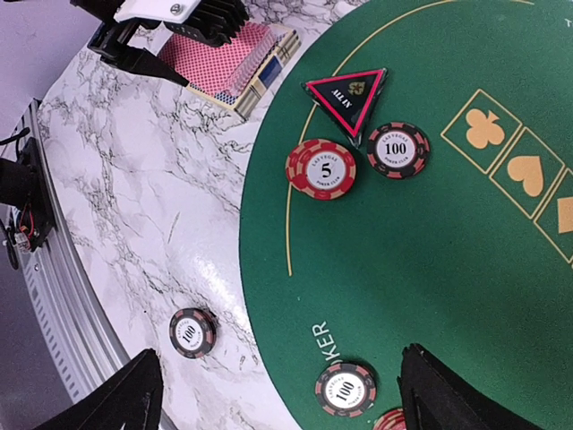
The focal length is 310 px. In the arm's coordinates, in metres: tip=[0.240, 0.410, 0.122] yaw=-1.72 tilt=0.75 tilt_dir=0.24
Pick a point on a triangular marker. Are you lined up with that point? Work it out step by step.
Triangular marker: pixel (346, 98)
Going straight down, the gripper lands at: (335, 326)
Error right in the picture ≈ 0.019 m
Error up in the picture ≈ 0.158 m
Picture right, in the arm's axes = (cos(yaw), sin(yaw)) = (cos(-1.72), sin(-1.72)) = (-0.149, -0.989)
Picture up, in the arm's axes = (-sin(yaw), cos(yaw)) = (0.989, -0.149)
Move = error right × picture right + error up × picture up = 0.019 × (-0.149, -0.989) + 0.158 × (0.989, -0.149) = (0.153, -0.042) m
Target = tip + move = (0.240, 0.410) + (0.153, -0.042) = (0.393, 0.368) m
Distance to move = √(0.153² + (-0.042)²) = 0.159 m
Lined up (within 0.02 m)? 0.159 ≥ 0.02, so no
